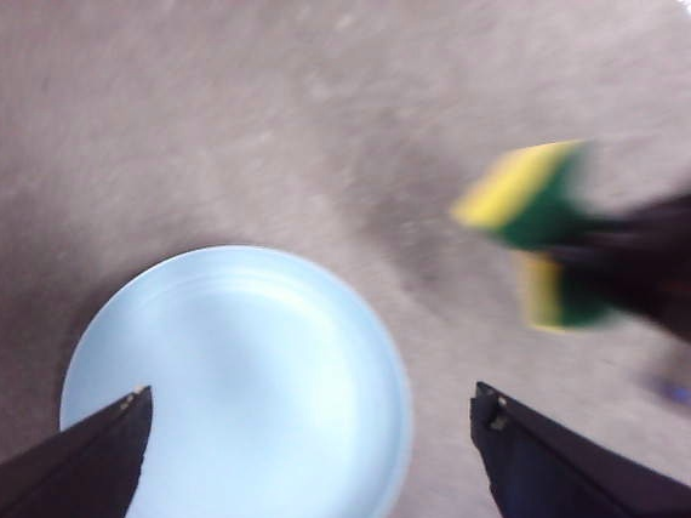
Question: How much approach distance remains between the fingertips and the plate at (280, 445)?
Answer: 16.4 centimeters

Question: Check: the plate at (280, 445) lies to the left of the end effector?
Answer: yes

